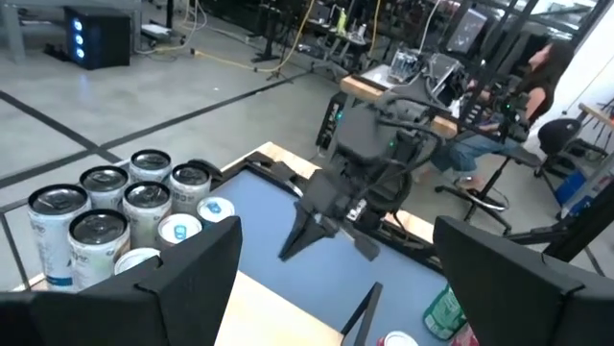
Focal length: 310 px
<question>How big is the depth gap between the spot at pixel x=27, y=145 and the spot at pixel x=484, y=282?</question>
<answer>1.84 m</answer>
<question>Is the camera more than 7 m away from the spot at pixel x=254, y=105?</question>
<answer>no</answer>
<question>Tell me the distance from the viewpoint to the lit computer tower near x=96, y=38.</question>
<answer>2.97 m</answer>
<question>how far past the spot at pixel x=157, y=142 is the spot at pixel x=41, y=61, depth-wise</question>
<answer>0.56 m</answer>
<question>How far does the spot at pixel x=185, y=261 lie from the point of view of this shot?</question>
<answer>0.07 m</answer>
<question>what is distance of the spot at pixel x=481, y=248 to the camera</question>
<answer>0.08 m</answer>
